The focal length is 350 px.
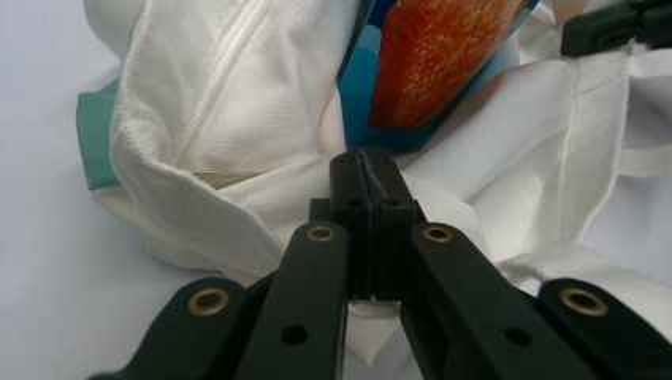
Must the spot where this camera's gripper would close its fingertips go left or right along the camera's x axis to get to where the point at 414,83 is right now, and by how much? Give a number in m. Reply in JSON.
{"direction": "right", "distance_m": 0.024}

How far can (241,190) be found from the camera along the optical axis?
104 mm

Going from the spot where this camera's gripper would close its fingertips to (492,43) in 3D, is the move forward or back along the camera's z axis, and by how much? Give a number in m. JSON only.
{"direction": "forward", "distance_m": 0.039}

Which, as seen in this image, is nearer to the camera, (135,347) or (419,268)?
(419,268)

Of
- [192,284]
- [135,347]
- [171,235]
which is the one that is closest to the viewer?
[192,284]

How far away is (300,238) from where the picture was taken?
0.240 ft

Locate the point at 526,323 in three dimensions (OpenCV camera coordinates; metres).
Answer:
(0.031, 0.021, 0.055)

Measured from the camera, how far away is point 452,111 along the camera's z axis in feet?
0.585

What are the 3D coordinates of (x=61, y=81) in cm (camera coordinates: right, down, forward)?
(-13.6, -5.4, 16.9)

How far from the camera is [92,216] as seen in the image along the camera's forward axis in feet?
0.471

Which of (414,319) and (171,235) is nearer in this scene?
(414,319)

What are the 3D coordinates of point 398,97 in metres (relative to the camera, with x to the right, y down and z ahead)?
(0.028, -0.041, 0.153)

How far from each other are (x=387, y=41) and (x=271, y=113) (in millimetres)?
49

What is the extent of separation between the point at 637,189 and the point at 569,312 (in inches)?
11.09

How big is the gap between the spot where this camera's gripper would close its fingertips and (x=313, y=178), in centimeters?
1.9

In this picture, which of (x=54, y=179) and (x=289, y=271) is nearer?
(x=289, y=271)

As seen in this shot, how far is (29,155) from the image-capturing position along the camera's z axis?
148mm

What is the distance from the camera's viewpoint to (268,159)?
0.113 meters

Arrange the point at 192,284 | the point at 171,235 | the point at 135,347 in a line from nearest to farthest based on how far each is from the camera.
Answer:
1. the point at 192,284
2. the point at 171,235
3. the point at 135,347

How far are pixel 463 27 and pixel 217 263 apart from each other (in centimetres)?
12.6

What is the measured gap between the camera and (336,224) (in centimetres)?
8.2

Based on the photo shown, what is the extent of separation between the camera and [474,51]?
14.5cm

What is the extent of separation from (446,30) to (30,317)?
183mm

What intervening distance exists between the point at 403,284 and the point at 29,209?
0.151m

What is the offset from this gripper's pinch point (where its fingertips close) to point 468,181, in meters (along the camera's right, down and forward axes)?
(0.043, -0.006, 0.025)

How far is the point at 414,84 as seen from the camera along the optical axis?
0.486 ft

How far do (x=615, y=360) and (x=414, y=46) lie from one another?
110 mm
